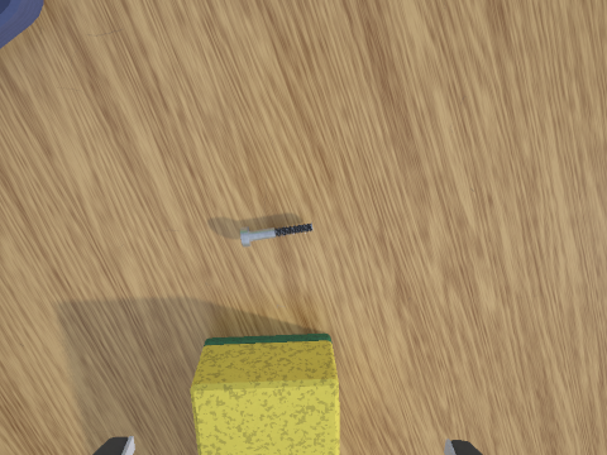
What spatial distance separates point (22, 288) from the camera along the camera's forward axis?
22.7 cm

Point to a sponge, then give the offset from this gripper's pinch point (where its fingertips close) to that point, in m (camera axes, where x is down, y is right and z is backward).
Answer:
(267,396), offset (0.021, -0.012, -0.089)

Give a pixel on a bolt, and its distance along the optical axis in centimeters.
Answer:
[271, 233], 21.5 centimeters

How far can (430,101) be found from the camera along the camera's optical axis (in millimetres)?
206

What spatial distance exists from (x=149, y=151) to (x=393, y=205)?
11.5 centimetres

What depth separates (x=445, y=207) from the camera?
0.726ft

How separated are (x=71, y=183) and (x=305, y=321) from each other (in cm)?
13.0

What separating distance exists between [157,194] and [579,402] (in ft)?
0.812

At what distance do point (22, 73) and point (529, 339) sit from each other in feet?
0.890

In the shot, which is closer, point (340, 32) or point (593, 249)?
point (340, 32)

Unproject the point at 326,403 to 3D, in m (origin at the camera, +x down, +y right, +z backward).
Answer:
(0.077, 0.010, -0.204)

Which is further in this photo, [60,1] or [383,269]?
[383,269]

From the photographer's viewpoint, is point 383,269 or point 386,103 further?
point 383,269

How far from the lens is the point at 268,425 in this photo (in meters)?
0.207

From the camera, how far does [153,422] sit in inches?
9.97

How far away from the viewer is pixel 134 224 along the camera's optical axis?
21.9 cm

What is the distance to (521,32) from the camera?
0.199 m

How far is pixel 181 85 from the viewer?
0.200 meters

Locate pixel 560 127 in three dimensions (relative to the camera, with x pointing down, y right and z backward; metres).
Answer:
(-0.045, 0.114, -0.212)
